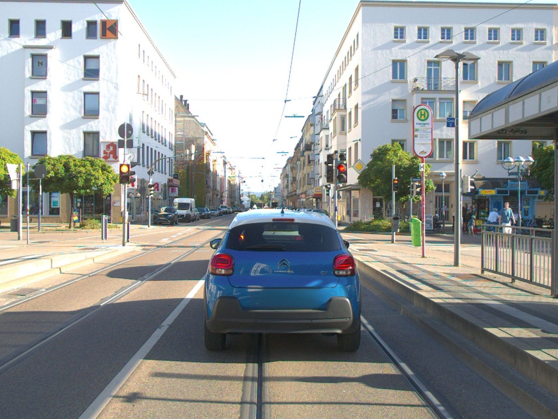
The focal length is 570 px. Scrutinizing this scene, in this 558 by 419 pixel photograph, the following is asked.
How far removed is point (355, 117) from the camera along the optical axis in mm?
51833

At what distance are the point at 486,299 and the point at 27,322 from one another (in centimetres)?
610

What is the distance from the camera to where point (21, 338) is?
686cm

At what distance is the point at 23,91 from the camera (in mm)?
47569

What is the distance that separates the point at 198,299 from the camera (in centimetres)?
946

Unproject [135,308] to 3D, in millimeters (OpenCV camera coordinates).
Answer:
(-2180, 1437, 8760)

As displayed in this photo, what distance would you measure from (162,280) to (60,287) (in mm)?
2017

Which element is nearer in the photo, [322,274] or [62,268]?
[322,274]

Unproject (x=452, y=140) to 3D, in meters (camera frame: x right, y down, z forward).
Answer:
(14.47, -5.49, 47.92)

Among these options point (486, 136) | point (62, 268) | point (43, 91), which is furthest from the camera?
point (43, 91)

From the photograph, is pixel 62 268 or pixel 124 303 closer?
pixel 124 303

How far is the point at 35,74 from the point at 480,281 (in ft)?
153

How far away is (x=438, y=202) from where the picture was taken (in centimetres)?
4905

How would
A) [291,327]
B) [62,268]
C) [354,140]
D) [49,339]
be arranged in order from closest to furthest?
[291,327], [49,339], [62,268], [354,140]

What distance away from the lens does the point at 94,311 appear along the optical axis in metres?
8.71

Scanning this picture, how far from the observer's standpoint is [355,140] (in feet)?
168

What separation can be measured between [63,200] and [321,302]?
4573 cm

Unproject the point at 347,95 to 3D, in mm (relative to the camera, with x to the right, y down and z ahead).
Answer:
(6753, -10628, 56307)

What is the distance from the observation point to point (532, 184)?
130ft

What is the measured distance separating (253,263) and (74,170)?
3465 cm

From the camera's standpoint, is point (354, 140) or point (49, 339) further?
point (354, 140)

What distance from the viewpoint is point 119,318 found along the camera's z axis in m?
7.94

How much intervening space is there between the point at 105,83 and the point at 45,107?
5347 mm
